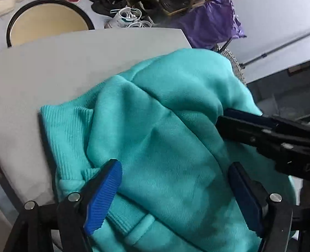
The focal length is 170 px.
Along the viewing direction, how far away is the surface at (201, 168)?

4.3 inches

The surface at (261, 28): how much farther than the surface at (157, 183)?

25.1 inches

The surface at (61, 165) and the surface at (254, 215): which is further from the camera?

the surface at (61, 165)

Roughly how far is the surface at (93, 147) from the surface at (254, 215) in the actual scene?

4.1 inches

